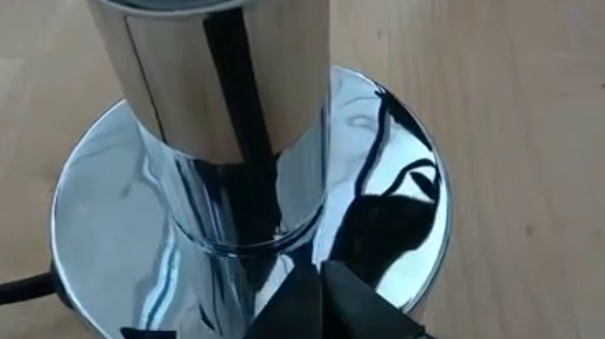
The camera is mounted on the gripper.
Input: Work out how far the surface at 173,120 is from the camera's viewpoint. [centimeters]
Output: 9.5 centimeters
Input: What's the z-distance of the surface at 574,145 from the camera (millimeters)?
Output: 157 millimeters
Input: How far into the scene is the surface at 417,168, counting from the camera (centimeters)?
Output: 14.2 centimeters
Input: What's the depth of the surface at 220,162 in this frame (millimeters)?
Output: 102 millimeters
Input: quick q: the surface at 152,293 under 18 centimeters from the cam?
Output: yes
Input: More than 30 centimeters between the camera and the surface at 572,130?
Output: no
